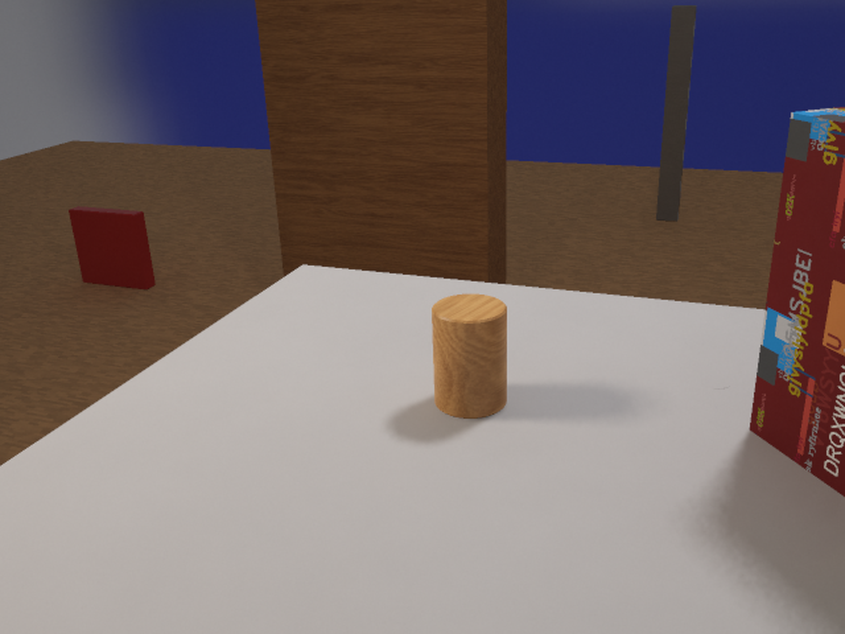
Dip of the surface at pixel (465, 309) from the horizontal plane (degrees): 0
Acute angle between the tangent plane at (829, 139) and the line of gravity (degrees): 0
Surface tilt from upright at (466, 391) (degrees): 0
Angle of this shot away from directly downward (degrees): 67
